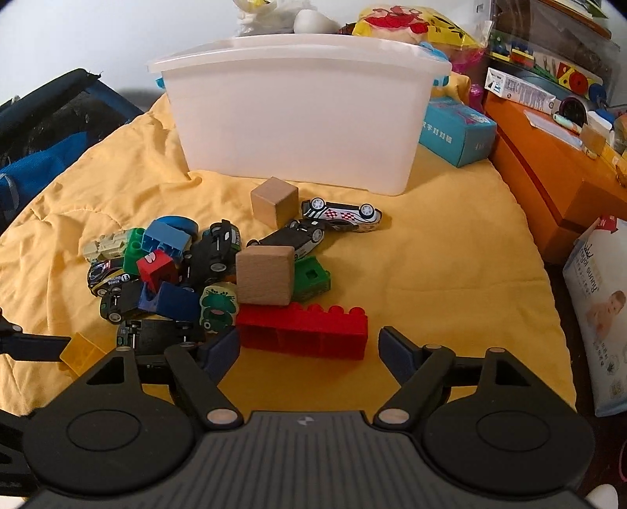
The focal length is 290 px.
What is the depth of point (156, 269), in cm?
16.6
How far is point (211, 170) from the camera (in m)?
0.293
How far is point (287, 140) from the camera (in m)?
0.250
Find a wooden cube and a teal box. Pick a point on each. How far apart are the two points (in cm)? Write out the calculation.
Wooden cube: at (264, 269), depth ≈ 15.7 cm
Teal box: at (455, 131), depth ≈ 31.0 cm
Offset in the image plane ≈ 26.8 cm
Depth offset = 31.0 − 15.7 = 15.3 cm
Straight-line distance = √(offset in the image plane² + depth offset²) = √(26.8² + 15.3²) = 30.9 cm
